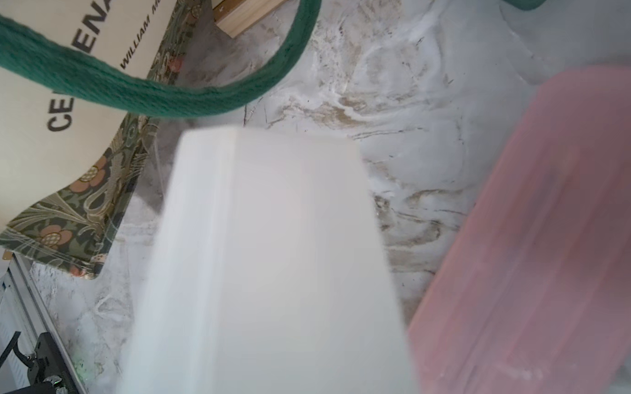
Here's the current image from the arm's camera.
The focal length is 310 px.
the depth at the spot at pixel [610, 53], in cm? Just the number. 19.0
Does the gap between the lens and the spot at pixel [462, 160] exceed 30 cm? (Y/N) N.
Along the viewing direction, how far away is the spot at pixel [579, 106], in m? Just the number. 0.192
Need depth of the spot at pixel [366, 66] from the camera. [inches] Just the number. 9.7
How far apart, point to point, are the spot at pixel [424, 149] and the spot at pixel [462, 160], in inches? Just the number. 0.9
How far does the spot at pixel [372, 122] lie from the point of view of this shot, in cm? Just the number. 23.9
